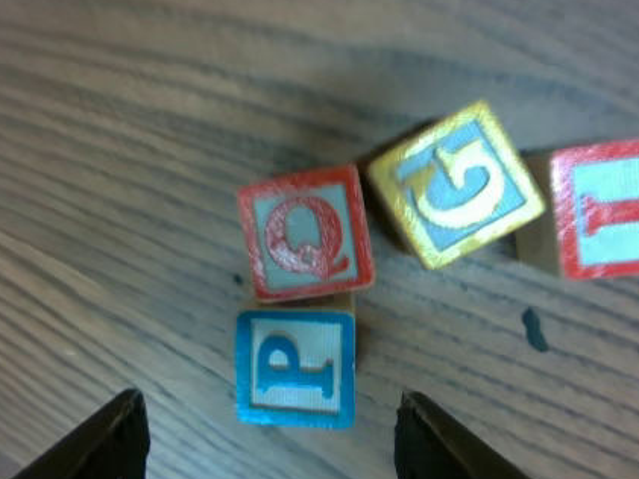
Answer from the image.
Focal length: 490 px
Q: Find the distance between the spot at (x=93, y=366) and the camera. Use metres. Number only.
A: 0.158
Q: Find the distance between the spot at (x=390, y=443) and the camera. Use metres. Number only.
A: 0.154
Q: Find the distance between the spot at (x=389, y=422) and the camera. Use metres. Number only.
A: 0.153
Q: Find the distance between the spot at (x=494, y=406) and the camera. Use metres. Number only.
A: 0.151
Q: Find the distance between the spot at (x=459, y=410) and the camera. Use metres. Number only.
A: 0.151
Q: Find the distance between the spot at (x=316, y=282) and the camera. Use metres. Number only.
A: 0.119
